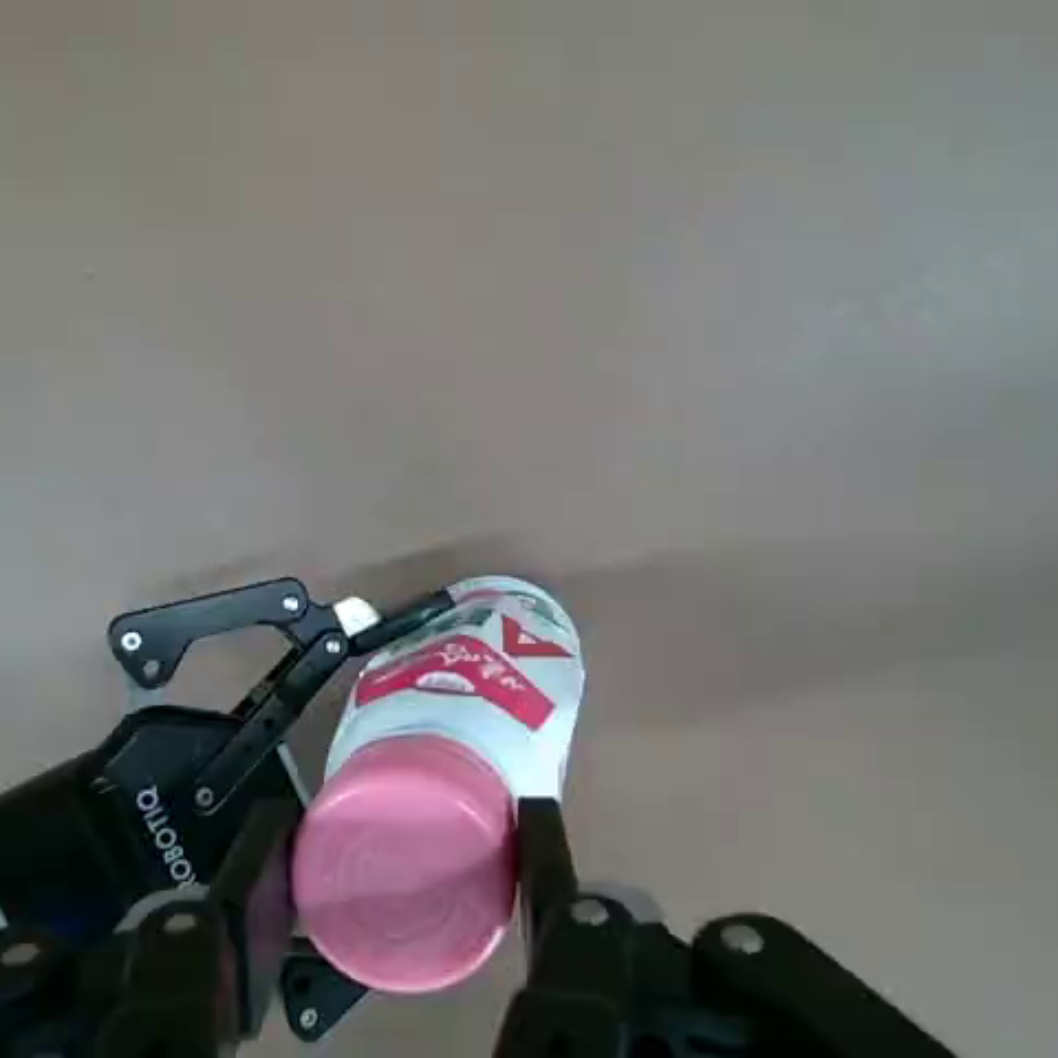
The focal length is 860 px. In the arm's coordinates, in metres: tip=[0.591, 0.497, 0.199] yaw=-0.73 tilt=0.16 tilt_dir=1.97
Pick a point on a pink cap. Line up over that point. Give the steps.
Pink cap: at (404, 860)
Spot straight below the gripper: (412, 831)
Offset right in the picture: about 0.002 m
Offset up in the picture: about 0.002 m
Picture right, in the arm's axes = (cos(yaw), sin(yaw)) = (cos(-0.73), sin(-0.73)) = (0.745, -0.667)
Picture up, in the arm's axes = (-sin(yaw), cos(yaw)) = (0.667, 0.745)
Move = offset right * picture right + offset up * picture up = 0.002 * (0.745, -0.667) + 0.002 * (0.667, 0.745) = (0.003, 0.000) m
Target = tip + move = (0.591, 0.497) + (0.003, 0.000) = (0.594, 0.497) m
Distance to move = sqrt(0.003^2 + 0.000^2) = 0.003 m
Lined up to begin with (within 0.02 m)? 0.003 < 0.02, so yes
